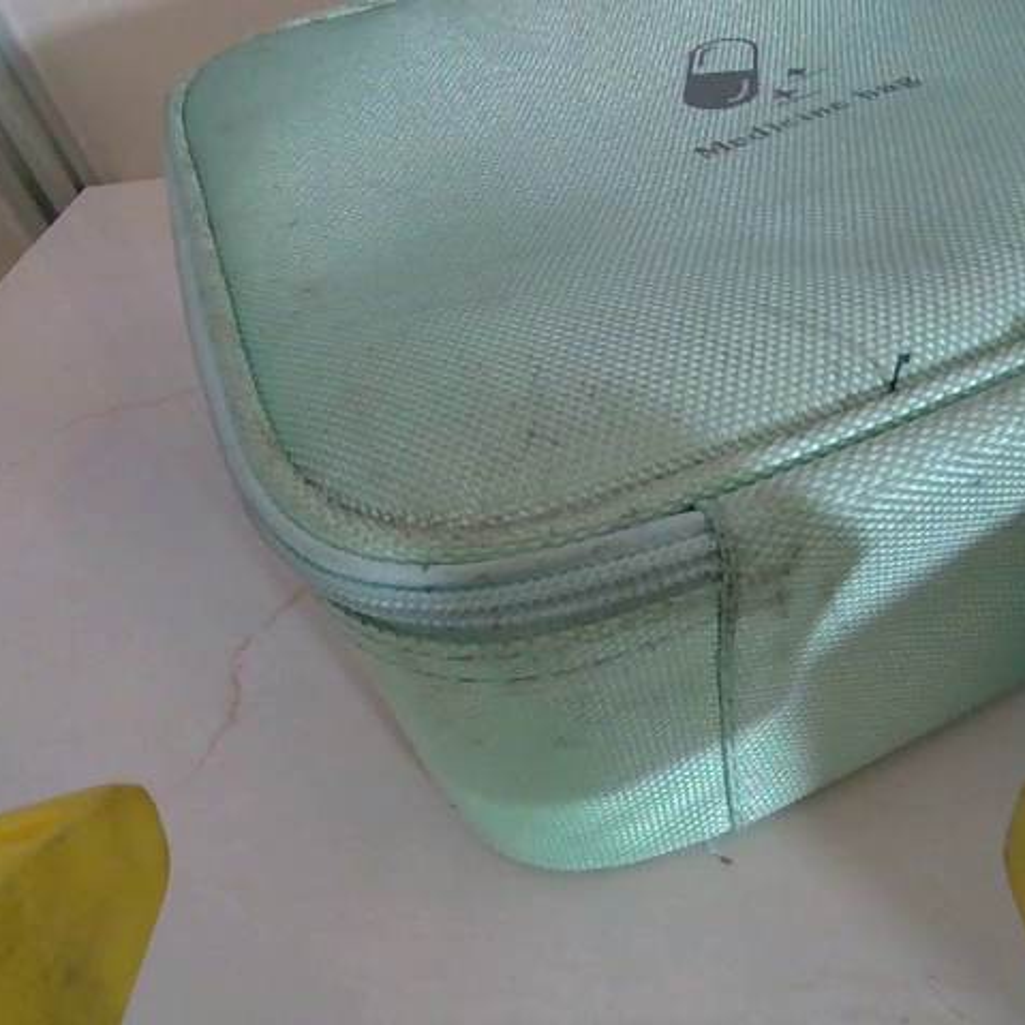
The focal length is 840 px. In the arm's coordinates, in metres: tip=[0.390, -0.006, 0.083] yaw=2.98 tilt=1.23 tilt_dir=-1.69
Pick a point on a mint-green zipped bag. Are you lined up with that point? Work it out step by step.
Mint-green zipped bag: at (739, 429)
Where the gripper would land if it went straight down: (632, 1000)
Error right in the picture ≈ 0.023 m
Error up in the picture ≈ 0.039 m
Picture right, in the arm's axes = (cos(yaw), sin(yaw)) = (cos(2.98), sin(2.98)) = (-0.987, 0.161)
Picture up, in the arm's axes = (-sin(yaw), cos(yaw)) = (-0.161, -0.987)
Move = error right · picture right + error up · picture up = 0.023 · (-0.987, 0.161) + 0.039 · (-0.161, -0.987) = (-0.029, -0.035) m
New position = tip + move = (0.390, -0.006) + (-0.029, -0.035) = (0.361, -0.041) m
Length of the move = √((-0.029)² + (-0.035)²) = 0.045 m
Lined up (within 0.02 m)? 0.045 ≥ 0.02, so no
